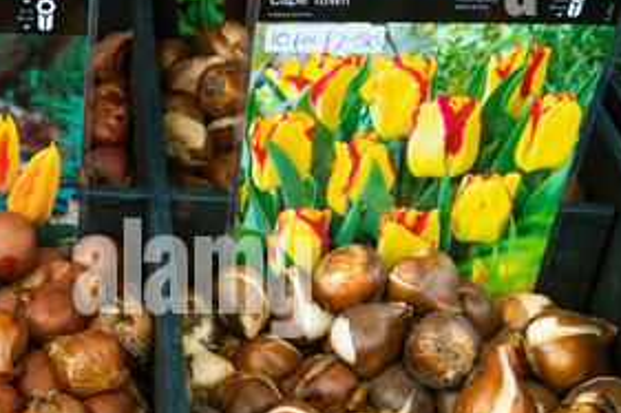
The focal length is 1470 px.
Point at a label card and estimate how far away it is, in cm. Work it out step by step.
Position in the image: (418, 113)
Edges: (241, 166), (608, 60)
Apparent size = √((608 - 241)² + (166 - 60)²) = 382 px
Actual size ≈ 19.2 cm
Distance from the camera = focal length × actual size / apparent size = 1470 × 19.2 / 382 = 73.9 cm
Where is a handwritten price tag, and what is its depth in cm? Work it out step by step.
Position in the image: (325, 38)
Edges: (266, 38), (383, 38)
Apparent size = 383 - 266 = 117 px
Actual size ≈ 5.8 cm
Distance from the camera = focal length × actual size / apparent size = 1470 × 5.8 / 117 = 72.9 cm
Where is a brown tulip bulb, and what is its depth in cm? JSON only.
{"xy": [498, 407], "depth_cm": 69.2}
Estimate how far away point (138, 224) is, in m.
0.770
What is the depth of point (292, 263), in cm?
76.1
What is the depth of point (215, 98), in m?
0.856
